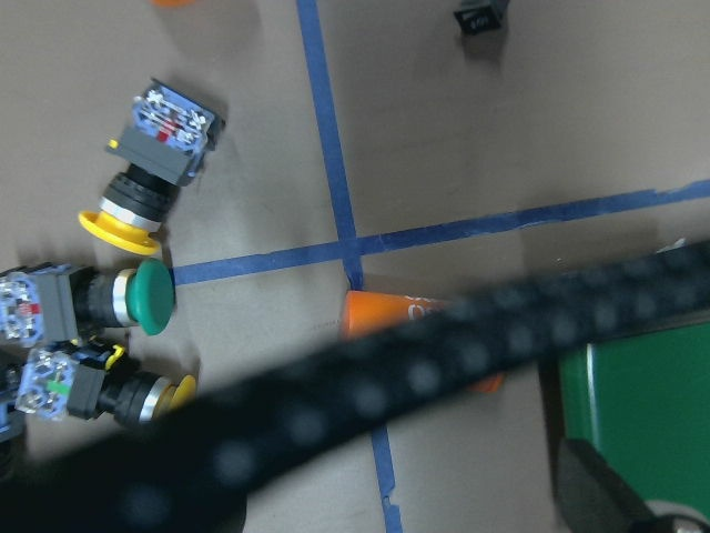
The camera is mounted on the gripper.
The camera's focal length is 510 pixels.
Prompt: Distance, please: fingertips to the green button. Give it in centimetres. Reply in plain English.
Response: Right now, the green button is 15.2 cm from the gripper tips.

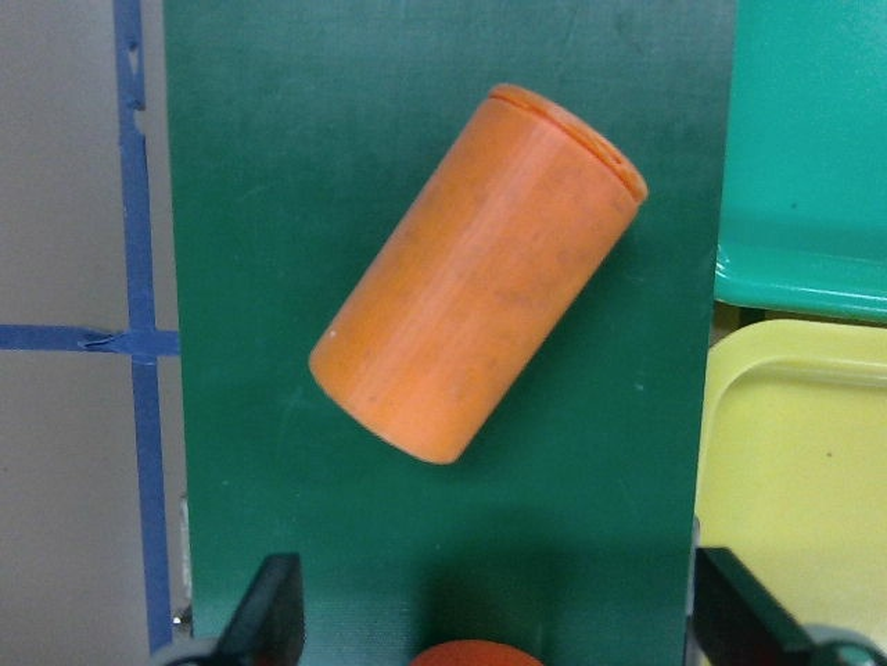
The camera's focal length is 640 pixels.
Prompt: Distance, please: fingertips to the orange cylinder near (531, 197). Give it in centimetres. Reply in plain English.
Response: Right now, the orange cylinder near (531, 197) is 9.0 cm from the gripper tips.

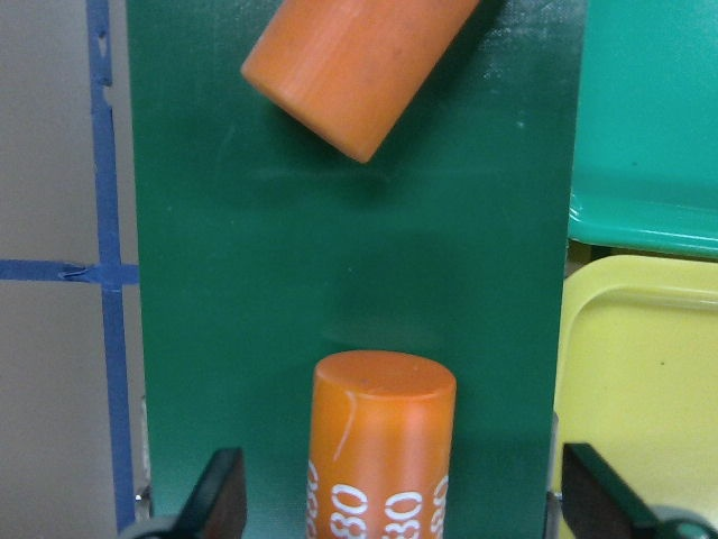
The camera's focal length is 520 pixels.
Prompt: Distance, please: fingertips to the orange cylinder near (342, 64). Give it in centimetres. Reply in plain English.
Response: Right now, the orange cylinder near (342, 64) is 11.4 cm from the gripper tips.

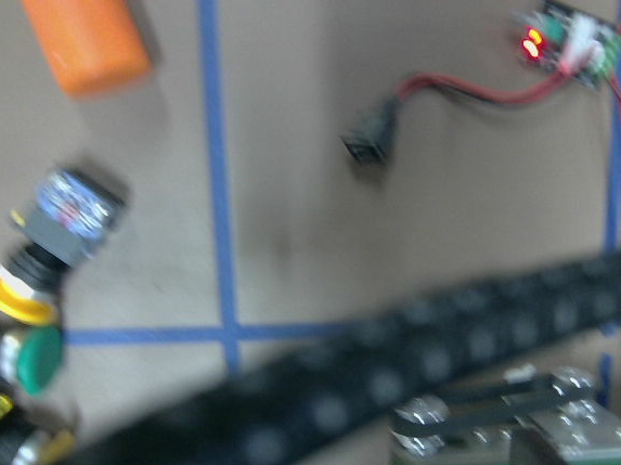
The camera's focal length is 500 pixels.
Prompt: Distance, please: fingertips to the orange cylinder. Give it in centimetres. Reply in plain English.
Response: Right now, the orange cylinder is 23.3 cm from the gripper tips.

